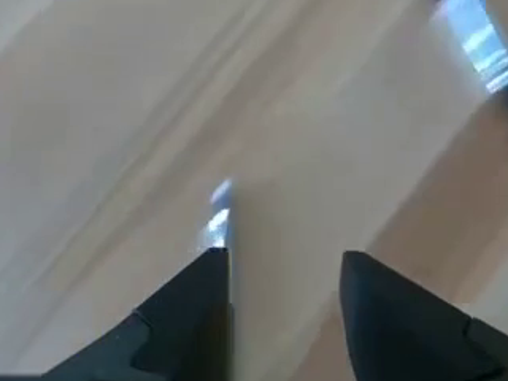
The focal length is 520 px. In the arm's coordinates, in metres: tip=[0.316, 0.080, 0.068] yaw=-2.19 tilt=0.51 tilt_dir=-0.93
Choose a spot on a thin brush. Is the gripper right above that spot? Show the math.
Thin brush: at (500, 69)
Where the gripper would land: (246, 271)
Offset right in the picture ≈ 0.095 m
Offset up in the picture ≈ 0.074 m
Picture right, in the arm's axes = (cos(yaw), sin(yaw)) = (cos(-2.19), sin(-2.19)) = (-0.580, -0.814)
Picture up, in the arm's axes = (-sin(yaw), cos(yaw)) = (0.814, -0.580)
Move = offset right · picture right + offset up · picture up = 0.095 · (-0.580, -0.814) + 0.074 · (0.814, -0.580) = (0.005, -0.120) m
Goal = tip + move = (0.316, 0.080) + (0.005, -0.120) = (0.321, -0.040) m
Distance to move = √(0.005² + (-0.120)²) = 0.120 m
Lined up (within 0.02 m)? 0.120 ≥ 0.02, so no
